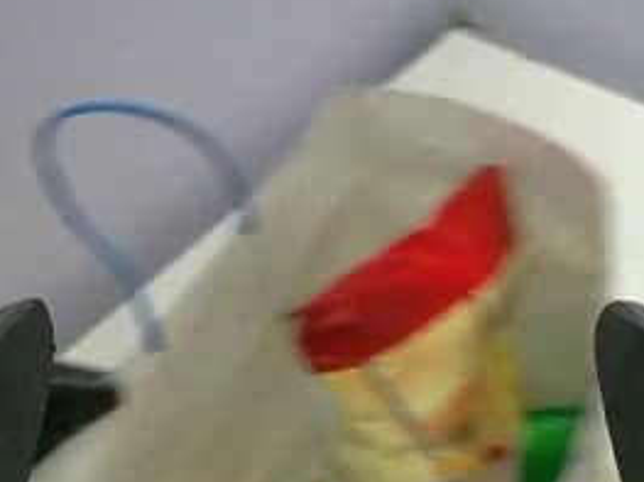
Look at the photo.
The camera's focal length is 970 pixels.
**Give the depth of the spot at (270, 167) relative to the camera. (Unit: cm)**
94.3 cm.

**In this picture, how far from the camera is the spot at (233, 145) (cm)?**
89.4 cm.

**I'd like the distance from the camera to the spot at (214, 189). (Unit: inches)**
35.4 in.

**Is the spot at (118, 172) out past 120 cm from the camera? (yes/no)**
No.

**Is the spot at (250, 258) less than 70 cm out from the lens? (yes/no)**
Yes.

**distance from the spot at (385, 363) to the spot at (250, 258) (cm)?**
12.3 cm.

